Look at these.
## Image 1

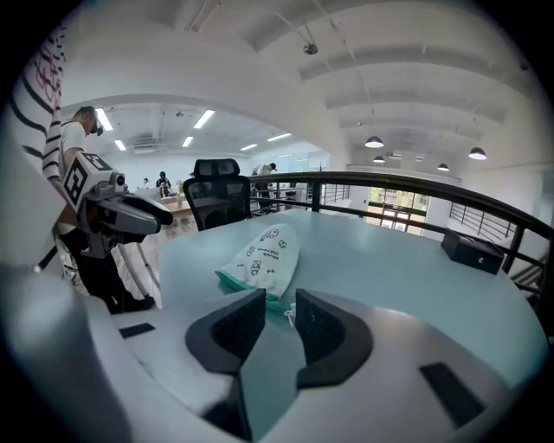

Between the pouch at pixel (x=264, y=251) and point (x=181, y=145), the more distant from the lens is point (x=181, y=145).
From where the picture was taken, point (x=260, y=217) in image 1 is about 0.7 metres away.
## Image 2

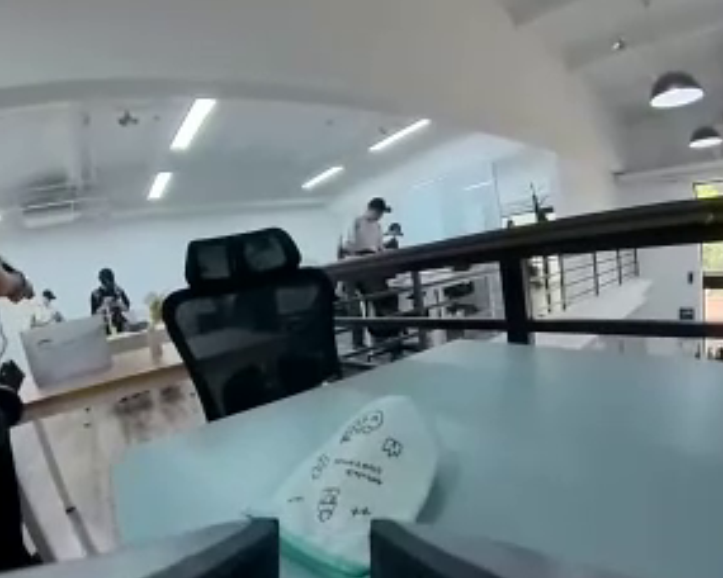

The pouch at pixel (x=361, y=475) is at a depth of 0.3 metres.
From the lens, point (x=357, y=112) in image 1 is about 3.1 metres away.
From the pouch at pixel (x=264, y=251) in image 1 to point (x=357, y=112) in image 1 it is 5.4 metres.
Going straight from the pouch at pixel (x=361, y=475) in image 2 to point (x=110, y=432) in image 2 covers 3.6 metres.
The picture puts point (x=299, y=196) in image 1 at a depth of 4.7 metres.
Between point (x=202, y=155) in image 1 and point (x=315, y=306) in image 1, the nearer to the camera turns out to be point (x=315, y=306) in image 1.
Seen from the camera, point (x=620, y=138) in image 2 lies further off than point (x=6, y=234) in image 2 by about 1.6 metres.
